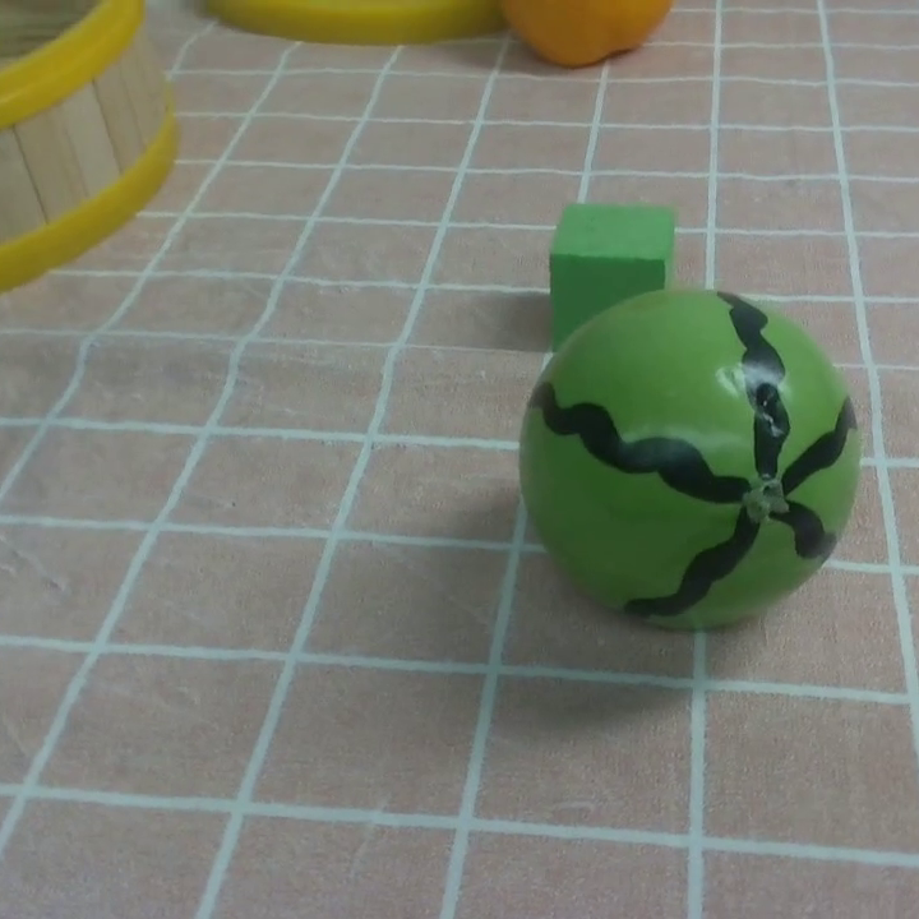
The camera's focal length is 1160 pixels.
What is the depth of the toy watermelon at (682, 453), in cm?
25.5
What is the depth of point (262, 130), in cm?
49.3
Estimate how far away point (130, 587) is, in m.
0.30
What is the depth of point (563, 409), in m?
0.25
